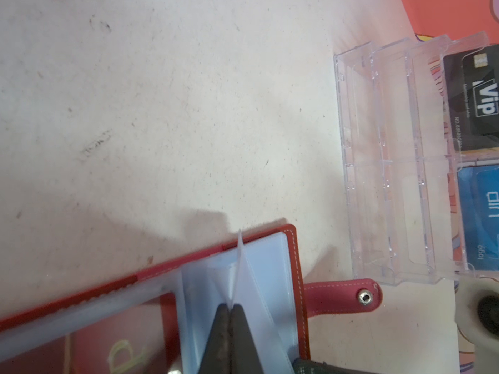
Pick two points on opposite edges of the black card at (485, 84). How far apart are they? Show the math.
True size: about 8.3 cm
Endpoints: (481, 49), (494, 147)
Apparent size = sqrt((494 - 481)^2 + (147 - 49)^2) = 99 px
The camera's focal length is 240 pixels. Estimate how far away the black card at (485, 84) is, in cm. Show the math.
Depth = focal length * true size / apparent size = 240 * 8.3 / 99 = 20.1 cm
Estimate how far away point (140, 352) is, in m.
0.087
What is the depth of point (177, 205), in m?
0.108
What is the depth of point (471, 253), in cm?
21.0
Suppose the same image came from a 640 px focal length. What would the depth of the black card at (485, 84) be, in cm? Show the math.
Depth = focal length * true size / apparent size = 640 * 8.3 / 99 = 53.7 cm
